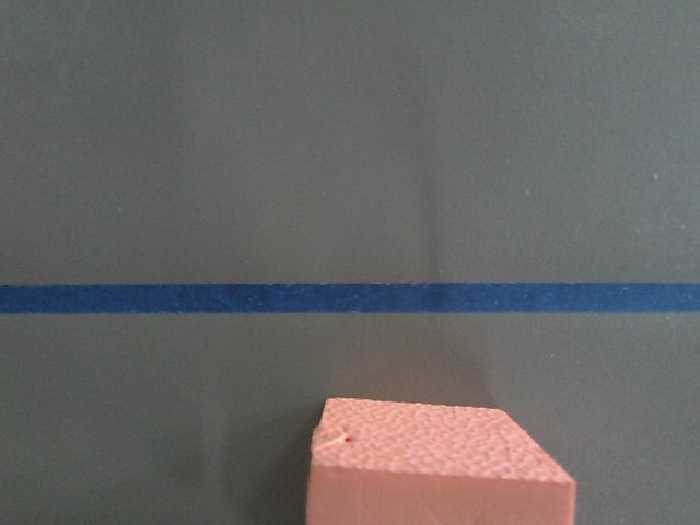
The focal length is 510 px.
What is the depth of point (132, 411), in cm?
17.3
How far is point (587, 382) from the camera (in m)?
0.171
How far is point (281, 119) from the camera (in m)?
0.175
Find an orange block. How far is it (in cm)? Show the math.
Position in the image: (392, 464)
Endpoints: (312, 461), (553, 461)
Size in pixels = 553 - 312 = 241 px
Actual size: about 5.8 cm
Depth = focal length * actual size / size in pixels = 510 * 5.8 / 241 = 12.3 cm
